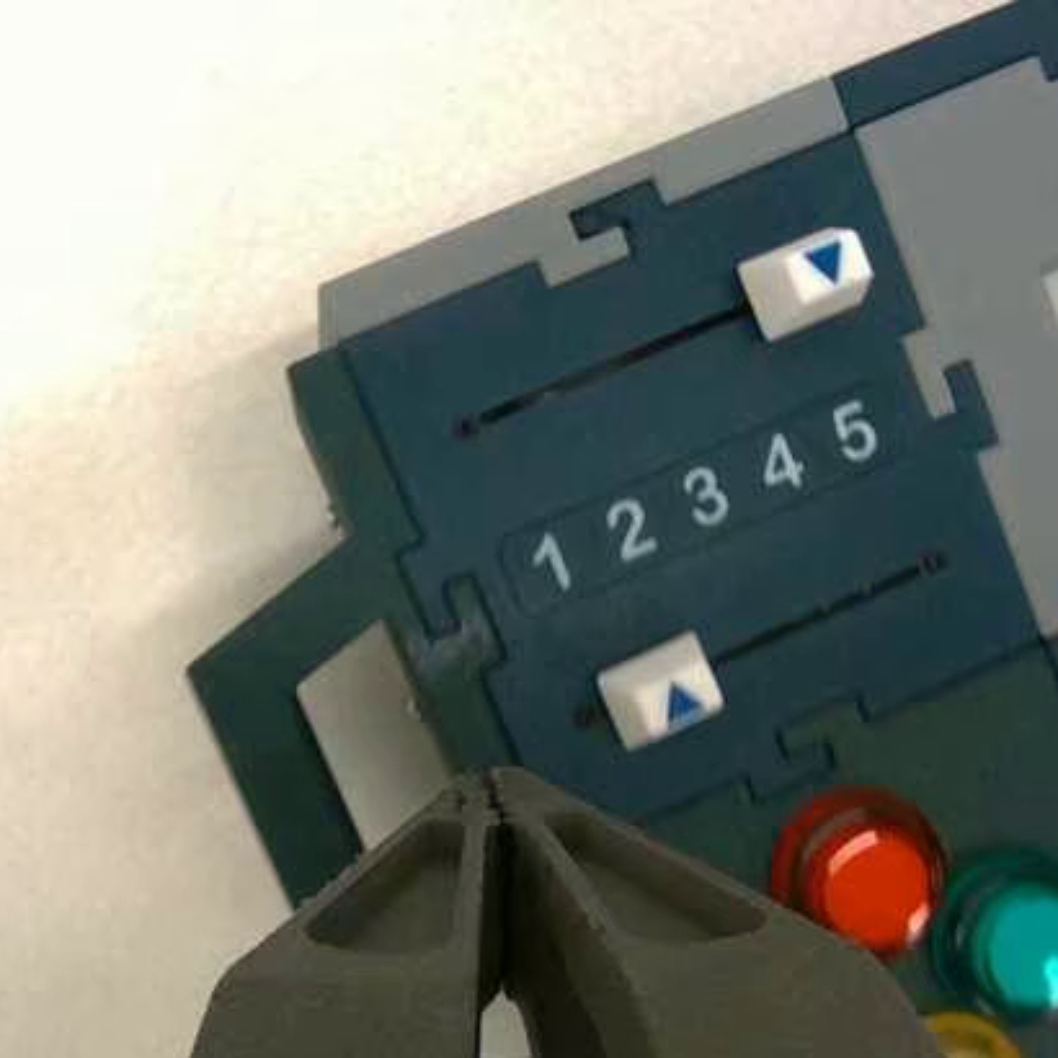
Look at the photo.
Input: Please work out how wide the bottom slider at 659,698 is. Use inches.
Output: ~0.7 inches
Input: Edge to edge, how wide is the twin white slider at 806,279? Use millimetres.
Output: ~14 millimetres
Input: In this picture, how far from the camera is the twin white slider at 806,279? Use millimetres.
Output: ~184 millimetres
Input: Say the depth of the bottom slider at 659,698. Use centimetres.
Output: ~18.7 centimetres
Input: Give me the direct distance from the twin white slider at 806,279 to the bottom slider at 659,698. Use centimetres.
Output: ~7.3 centimetres
